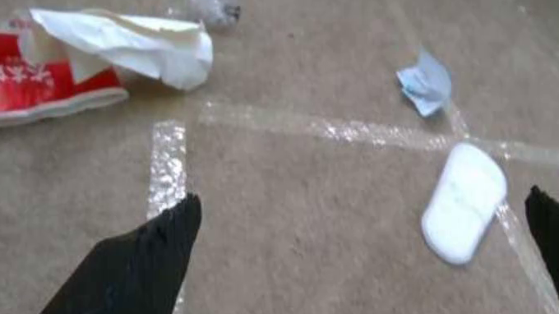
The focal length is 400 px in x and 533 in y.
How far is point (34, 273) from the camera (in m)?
0.392
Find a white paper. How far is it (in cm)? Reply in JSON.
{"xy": [424, 80], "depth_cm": 82.8}
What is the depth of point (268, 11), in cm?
83.4
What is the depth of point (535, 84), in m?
1.065
